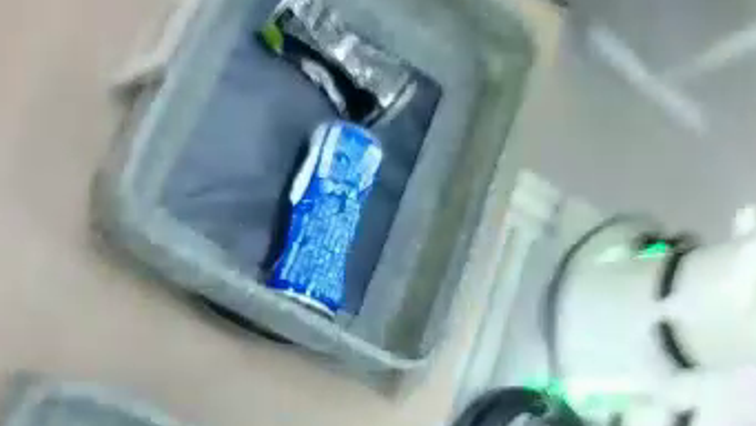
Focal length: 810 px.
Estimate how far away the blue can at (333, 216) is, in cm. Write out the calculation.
True span ≈ 4.5 cm
Edge pixels: (292, 205), (358, 223)
Apparent span = √((358 - 292)² + (223 - 205)²) = 68 px
Distance = focal length × true span / apparent span = 810 × 4.5 / 68 = 53.6 cm
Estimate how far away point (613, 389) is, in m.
0.728
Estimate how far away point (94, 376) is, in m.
0.488
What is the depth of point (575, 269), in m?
0.784
